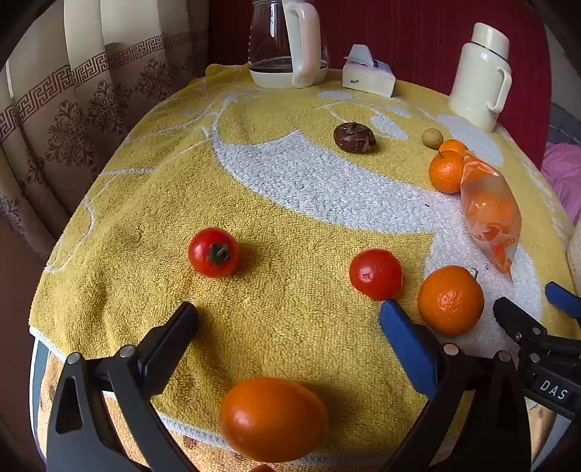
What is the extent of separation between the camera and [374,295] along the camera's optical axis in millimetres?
102

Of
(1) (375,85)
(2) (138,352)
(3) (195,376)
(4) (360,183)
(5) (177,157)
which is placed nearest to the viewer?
(2) (138,352)

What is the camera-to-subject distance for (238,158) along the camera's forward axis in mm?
192

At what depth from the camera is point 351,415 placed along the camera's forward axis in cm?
7.5

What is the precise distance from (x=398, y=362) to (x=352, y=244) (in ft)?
0.25

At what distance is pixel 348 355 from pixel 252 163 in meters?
0.16

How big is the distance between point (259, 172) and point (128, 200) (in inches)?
5.00

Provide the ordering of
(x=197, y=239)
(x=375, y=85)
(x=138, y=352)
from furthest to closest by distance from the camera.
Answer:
1. (x=375, y=85)
2. (x=197, y=239)
3. (x=138, y=352)

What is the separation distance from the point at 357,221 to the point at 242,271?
3.25 inches

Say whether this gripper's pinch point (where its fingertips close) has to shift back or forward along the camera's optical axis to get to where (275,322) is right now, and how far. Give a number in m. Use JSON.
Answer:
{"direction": "back", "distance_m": 0.024}

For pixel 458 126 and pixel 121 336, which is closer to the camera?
pixel 121 336

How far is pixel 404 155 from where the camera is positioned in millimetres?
195

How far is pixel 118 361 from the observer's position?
0.174ft

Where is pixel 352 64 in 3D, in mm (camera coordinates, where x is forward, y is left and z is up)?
(285, -111, 302)

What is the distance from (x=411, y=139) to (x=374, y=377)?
9.79 inches

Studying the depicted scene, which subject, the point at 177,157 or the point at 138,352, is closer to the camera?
the point at 138,352

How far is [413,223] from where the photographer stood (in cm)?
14.5

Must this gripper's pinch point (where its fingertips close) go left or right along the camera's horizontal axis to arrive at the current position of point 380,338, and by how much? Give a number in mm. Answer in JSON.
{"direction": "right", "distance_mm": 46}

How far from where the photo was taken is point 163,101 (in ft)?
0.90

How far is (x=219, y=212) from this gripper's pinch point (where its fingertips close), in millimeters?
76

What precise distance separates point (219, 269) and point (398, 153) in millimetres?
202

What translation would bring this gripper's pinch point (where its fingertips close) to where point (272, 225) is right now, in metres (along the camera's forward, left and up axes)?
(0.015, 0.010, 0.044)

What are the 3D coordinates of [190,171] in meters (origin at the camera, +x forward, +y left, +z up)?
(0.182, 0.088, 0.061)

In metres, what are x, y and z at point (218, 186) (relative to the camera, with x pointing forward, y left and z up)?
(0.171, 0.056, 0.043)

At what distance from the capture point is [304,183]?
6.66 inches

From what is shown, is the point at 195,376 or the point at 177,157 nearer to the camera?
the point at 195,376

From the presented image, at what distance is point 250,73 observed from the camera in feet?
1.17
